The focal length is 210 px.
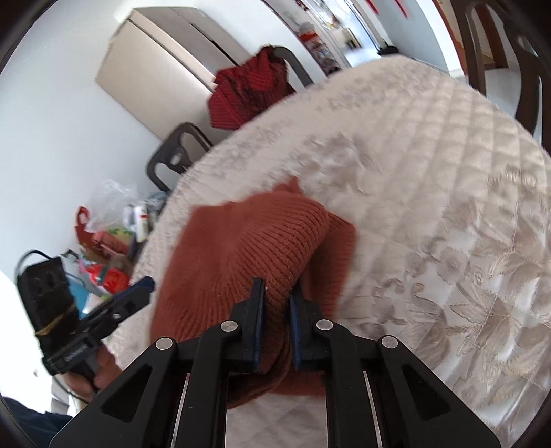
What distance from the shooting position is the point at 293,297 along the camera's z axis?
9.9cm

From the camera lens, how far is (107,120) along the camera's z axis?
0.882m

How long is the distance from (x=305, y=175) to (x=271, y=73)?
25.35 inches

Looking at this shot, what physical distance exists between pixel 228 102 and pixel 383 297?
90.6 cm

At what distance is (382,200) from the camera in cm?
15.5

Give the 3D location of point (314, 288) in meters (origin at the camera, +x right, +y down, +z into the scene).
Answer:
(0.027, 0.037, 0.136)

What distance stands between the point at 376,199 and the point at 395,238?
0.139ft

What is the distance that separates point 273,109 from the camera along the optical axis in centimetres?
52.0

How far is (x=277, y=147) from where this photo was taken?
0.344 metres

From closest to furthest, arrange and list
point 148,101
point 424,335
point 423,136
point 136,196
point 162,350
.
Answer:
point 162,350 → point 424,335 → point 423,136 → point 136,196 → point 148,101

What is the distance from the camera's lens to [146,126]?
1120mm

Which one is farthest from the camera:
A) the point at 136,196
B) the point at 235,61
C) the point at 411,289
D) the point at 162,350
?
the point at 235,61

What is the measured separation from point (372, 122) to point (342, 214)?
14.3cm

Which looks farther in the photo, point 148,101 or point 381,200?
point 148,101

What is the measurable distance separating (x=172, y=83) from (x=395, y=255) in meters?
1.339

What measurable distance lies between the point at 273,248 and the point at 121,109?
1.568 m

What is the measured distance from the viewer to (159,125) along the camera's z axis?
3.681ft

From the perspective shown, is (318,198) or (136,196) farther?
(136,196)

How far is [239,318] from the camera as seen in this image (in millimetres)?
86

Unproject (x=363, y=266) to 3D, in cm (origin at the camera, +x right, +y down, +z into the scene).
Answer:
(6.2, 2.4, 13.7)

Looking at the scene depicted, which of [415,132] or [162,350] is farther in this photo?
[415,132]

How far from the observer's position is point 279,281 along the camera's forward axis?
0.109m

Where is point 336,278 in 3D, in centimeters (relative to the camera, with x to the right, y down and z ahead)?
(4.2, 3.1, 13.5)
